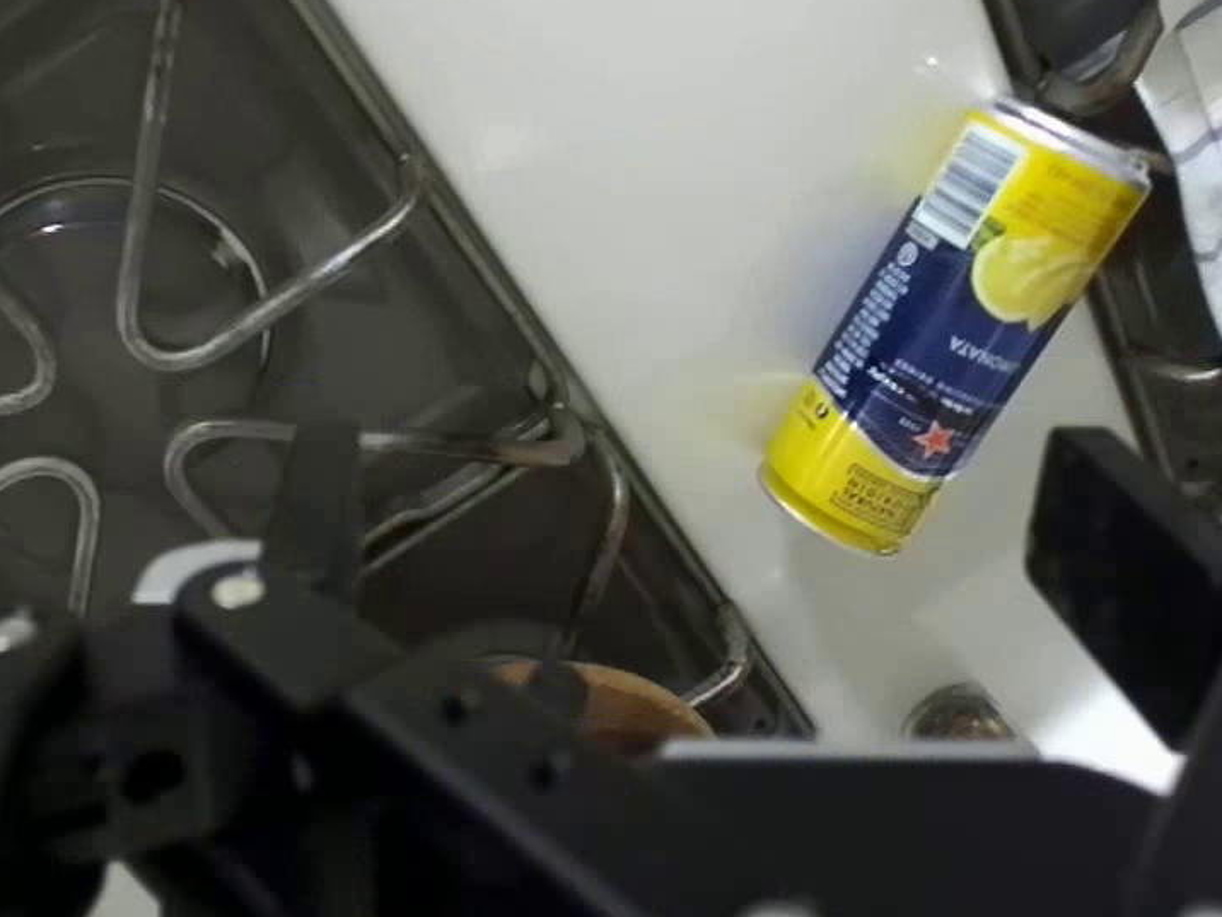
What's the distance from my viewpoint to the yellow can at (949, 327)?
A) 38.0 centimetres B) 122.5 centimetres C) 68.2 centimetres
A) 38.0 centimetres
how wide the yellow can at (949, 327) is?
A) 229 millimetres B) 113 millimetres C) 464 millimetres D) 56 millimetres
D) 56 millimetres
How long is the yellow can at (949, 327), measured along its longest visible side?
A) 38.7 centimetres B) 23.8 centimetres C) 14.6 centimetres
C) 14.6 centimetres
